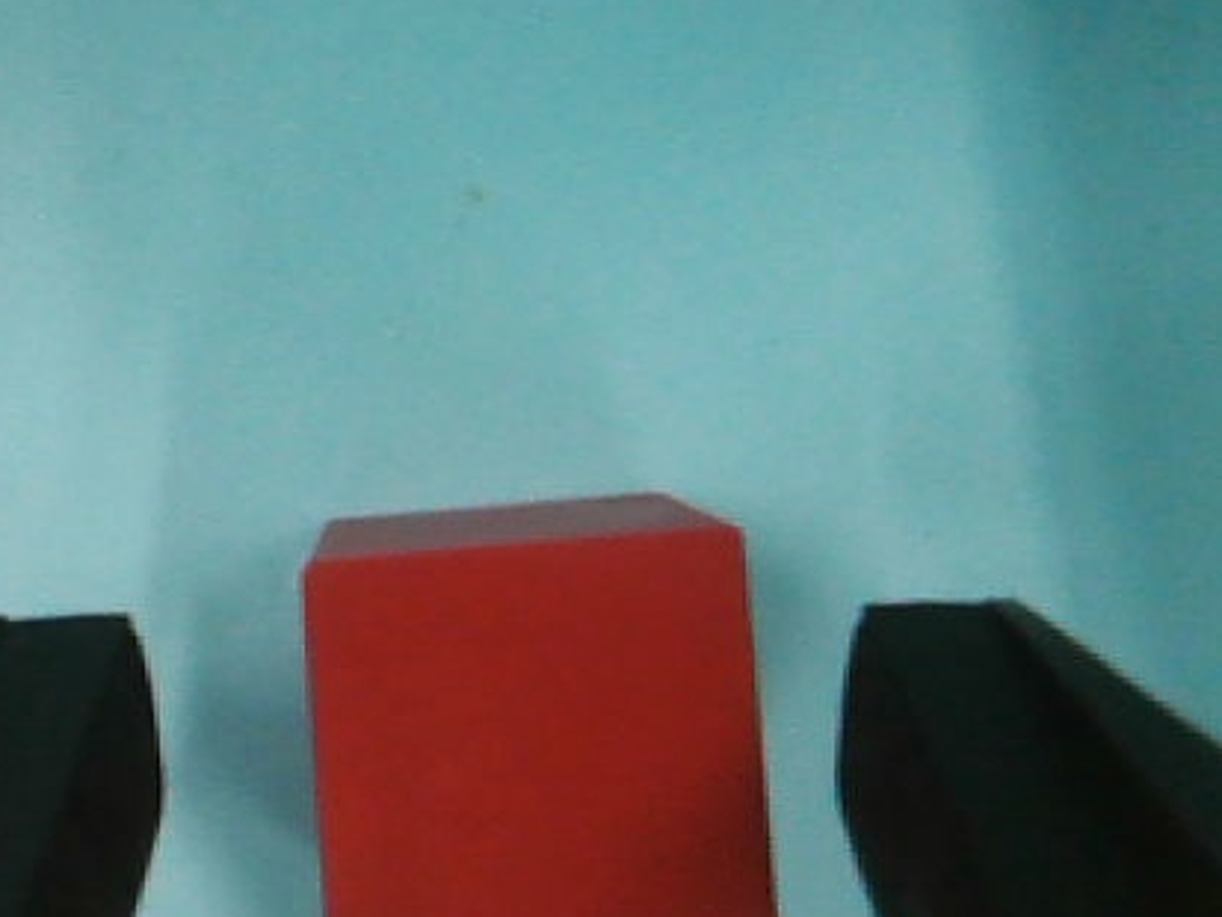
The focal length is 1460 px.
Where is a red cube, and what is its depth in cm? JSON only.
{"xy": [545, 826], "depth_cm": 12.2}
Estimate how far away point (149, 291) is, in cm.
16.0
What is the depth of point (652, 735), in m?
0.12
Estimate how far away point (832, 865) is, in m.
0.16
